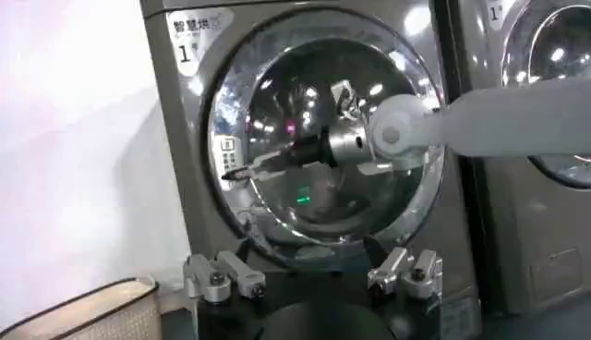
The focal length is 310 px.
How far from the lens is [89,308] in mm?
949

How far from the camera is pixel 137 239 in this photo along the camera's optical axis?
1.219 meters

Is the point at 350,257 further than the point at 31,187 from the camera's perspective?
No

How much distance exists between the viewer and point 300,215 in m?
0.629

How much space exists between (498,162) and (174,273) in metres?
1.226

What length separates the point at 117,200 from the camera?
3.928ft

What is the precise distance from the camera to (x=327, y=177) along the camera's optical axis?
649mm

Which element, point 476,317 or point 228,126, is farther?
point 476,317

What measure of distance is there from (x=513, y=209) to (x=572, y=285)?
0.303 m

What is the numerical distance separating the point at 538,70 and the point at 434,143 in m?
0.745

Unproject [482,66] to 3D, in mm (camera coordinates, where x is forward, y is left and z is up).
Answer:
(801, -501, 276)

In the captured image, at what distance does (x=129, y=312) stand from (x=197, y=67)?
28.82 inches

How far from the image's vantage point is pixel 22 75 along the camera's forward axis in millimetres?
1089

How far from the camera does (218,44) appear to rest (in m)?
0.583

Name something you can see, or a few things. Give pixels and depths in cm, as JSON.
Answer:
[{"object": "door", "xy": [346, 205], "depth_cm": 66.0}]

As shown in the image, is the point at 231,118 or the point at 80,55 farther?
the point at 80,55

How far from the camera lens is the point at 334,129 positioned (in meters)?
0.451

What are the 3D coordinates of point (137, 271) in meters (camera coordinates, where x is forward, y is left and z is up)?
(1.217, 0.629, -0.405)
